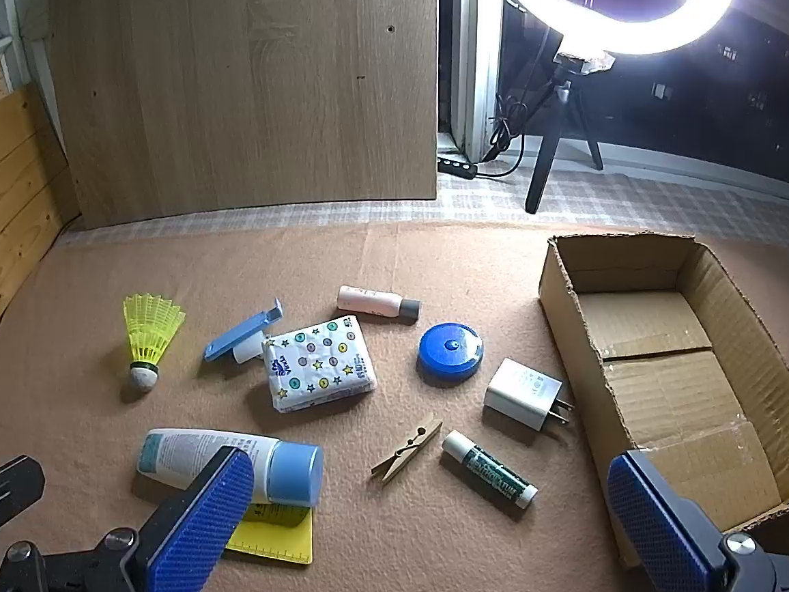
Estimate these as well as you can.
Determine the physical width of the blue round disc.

roughly 4.8 centimeters

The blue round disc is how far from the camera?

roughly 32.1 centimeters

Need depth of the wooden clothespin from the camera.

roughly 28.0 centimeters

